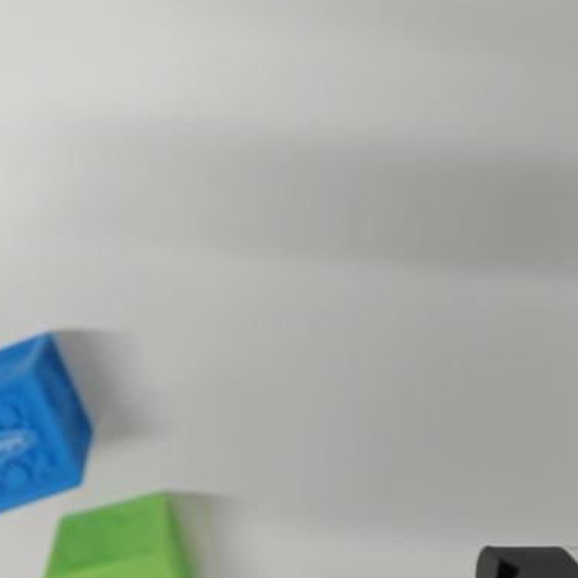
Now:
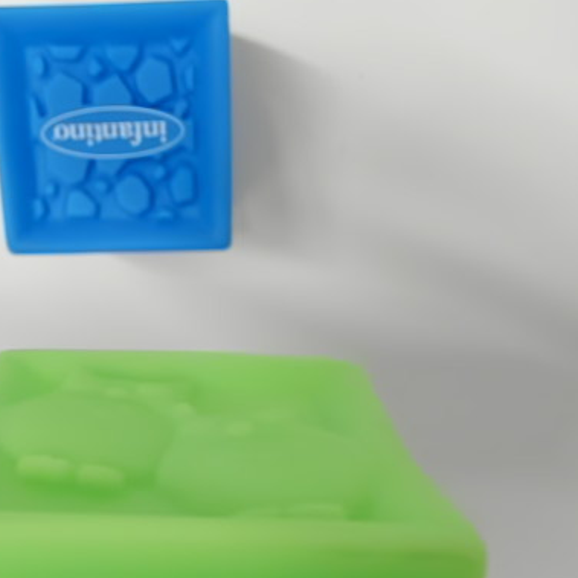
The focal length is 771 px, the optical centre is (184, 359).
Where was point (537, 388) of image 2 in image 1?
[334, 465]
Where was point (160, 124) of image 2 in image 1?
[18, 437]
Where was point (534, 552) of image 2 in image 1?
[378, 564]
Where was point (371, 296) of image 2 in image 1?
[205, 445]
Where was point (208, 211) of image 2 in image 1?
[62, 469]
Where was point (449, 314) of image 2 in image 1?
[258, 441]
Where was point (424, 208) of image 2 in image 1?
[216, 386]
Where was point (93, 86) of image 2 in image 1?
out of view
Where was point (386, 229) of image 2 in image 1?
[197, 405]
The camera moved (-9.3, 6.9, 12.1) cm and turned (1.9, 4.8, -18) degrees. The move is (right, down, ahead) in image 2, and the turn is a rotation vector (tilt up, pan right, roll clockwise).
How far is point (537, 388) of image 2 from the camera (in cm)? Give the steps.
Same point in image 1: (334, 465)
Lens distortion: small
With the camera's turn undone = (334, 465) rotated by (-1.9, -4.8, 18) degrees = (226, 521)
Disparity in x = 226 - 537 = -311 px
Pixels from centre = 226 - 184 = 42 px
Depth = (focal length × move right - pixels from centre × move ahead) / disparity = (771 × (-9.3) - 42 × 12.1) / (-311) = (-7170.3 - 508.2) / (-311) = -7678.5 / (-311) = 24.7 cm
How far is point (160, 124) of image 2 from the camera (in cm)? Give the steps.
Same point in image 1: (18, 437)
Lens distortion: small
With the camera's turn undone = (18, 437) rotated by (-1.9, -4.8, 18) degrees = (-71, 398)
Disparity in y = 398 - 124 = 274 px
Pixels from centre = 398 - 359 = 39 px
Depth = (focal length × move down - pixels from centre × move ahead) / disparity = (771 × 6.9 - 39 × 12.1) / 274 = (5319.9 - 471.9) / 274 = 4848 / 274 = 17.7 cm
